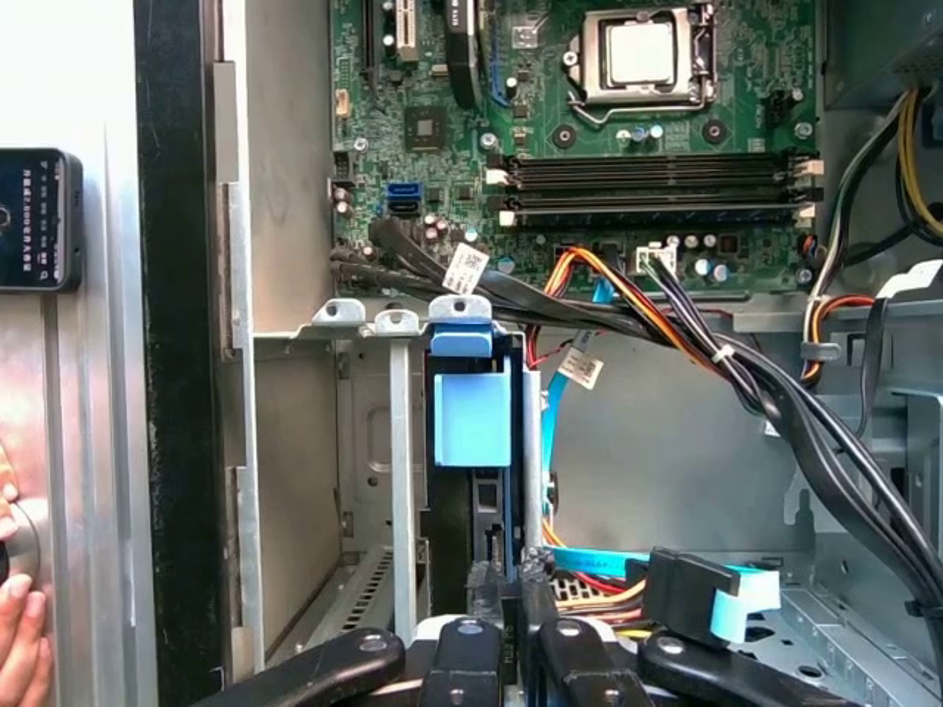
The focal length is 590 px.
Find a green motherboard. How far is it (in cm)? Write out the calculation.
Position in the image: (404, 131)
Edges: (335, 148), (815, 148)
Apparent size = 815 - 335 = 480 px
Real size ~ 24.3 cm
Depth = focal length * real size / apparent size = 590 * 24.3 / 480 = 29.9 cm
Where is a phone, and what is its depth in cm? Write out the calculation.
Position in the image: (40, 180)
Edges: (41, 149), (41, 290)
Apparent size = 290 - 149 = 141 px
Real size ~ 7.8 cm
Depth = focal length * real size / apparent size = 590 * 7.8 / 141 = 32.6 cm
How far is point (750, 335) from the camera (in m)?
0.303
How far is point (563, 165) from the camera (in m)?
0.290
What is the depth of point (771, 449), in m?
0.313
